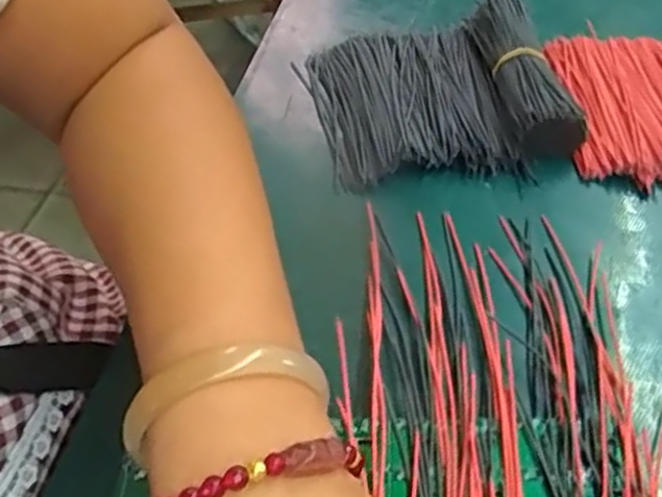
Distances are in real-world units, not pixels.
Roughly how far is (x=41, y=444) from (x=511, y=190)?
0.252 m

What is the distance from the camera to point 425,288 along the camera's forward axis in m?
0.325

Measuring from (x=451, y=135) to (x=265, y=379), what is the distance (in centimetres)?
21.1

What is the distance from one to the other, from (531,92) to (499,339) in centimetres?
15.0

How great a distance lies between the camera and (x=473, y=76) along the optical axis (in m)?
0.407

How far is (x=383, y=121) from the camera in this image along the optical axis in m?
0.383

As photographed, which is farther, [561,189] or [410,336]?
[561,189]

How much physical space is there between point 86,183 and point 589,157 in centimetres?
25.2

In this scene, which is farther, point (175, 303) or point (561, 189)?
point (561, 189)

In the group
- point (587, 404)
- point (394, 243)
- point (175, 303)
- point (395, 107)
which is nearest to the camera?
point (175, 303)

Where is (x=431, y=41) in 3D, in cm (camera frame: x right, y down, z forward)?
(6.3, -13.1, 43.0)

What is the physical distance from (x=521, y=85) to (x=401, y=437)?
0.680 ft

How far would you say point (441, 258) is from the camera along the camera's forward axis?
1.115 ft

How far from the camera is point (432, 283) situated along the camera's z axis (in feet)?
1.069

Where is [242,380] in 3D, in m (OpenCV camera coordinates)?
(-0.025, 0.037, 0.210)

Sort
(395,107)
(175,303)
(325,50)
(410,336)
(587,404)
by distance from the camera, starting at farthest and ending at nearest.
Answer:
(325,50) > (395,107) > (410,336) > (587,404) > (175,303)

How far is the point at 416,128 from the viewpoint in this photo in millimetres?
381

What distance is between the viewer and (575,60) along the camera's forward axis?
418 mm

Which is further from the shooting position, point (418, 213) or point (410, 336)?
point (418, 213)

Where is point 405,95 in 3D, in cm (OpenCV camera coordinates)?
(4.3, -8.9, 40.0)

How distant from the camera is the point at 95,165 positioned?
26.9 centimetres

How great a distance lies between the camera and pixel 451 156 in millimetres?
373

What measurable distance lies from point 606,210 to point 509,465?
154mm
